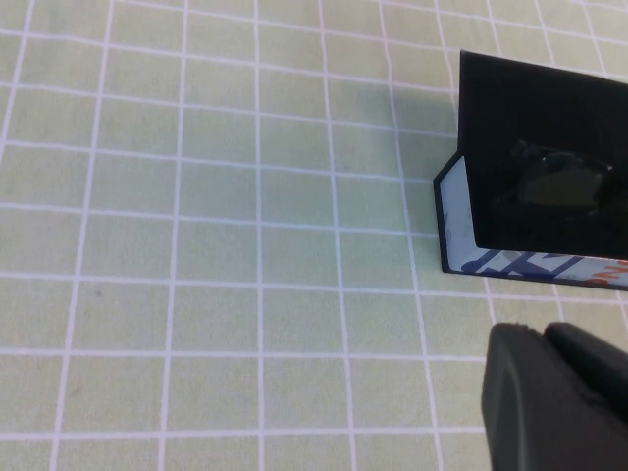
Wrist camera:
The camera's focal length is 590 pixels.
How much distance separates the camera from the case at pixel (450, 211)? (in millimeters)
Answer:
That's 373 millimeters.
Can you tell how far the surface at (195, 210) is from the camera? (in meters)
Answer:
The depth is 0.349 meters.
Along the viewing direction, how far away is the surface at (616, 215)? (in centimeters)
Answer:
Approximately 36.6 centimeters.
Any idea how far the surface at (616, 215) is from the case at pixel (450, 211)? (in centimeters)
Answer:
Looks like 10.0 centimeters.
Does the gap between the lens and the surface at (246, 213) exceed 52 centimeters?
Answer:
no
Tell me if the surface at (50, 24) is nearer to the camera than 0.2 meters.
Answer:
no
